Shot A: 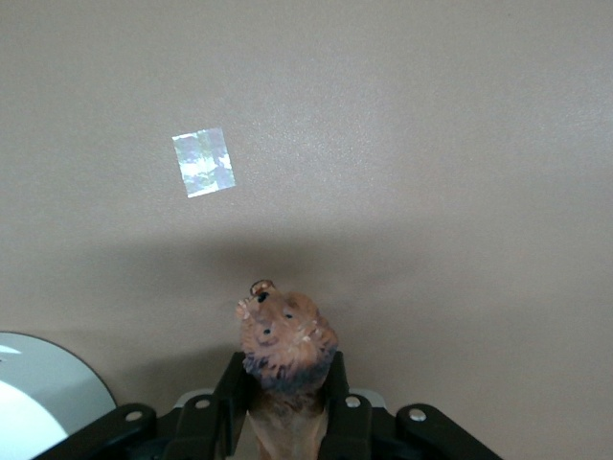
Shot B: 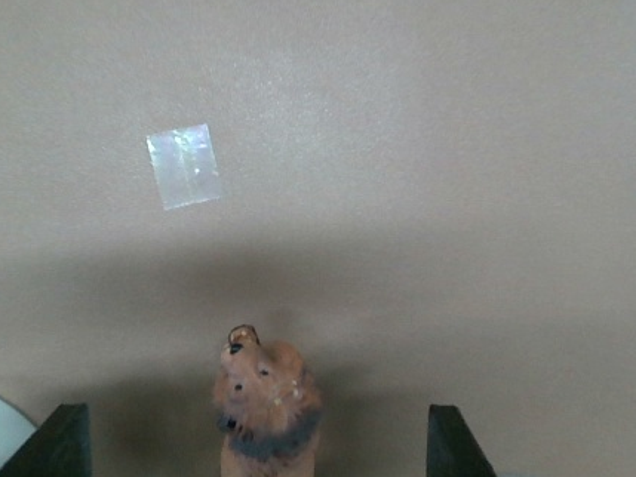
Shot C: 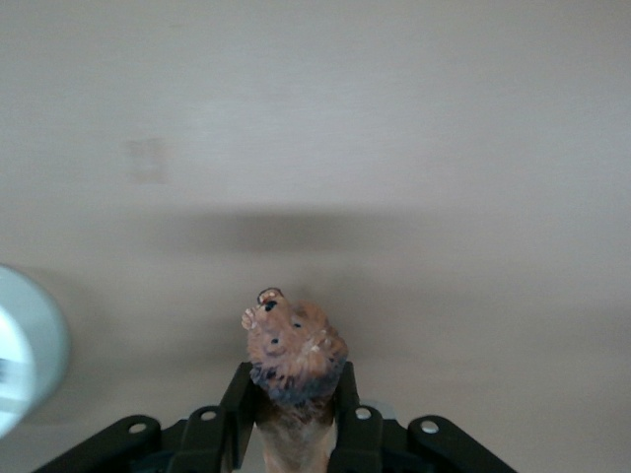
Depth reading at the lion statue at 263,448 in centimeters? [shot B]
About 16.3 cm from the camera.

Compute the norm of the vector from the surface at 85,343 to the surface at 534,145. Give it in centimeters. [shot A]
24.9 cm or so.

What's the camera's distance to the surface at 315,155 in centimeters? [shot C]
Approximately 25.3 cm.

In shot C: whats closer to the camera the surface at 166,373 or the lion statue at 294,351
The lion statue at 294,351.

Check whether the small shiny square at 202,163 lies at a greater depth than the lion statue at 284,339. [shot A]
Yep.

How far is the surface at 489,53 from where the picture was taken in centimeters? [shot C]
Looks like 24.9 cm.

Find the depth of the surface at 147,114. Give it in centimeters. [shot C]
The depth is 24.1 cm.

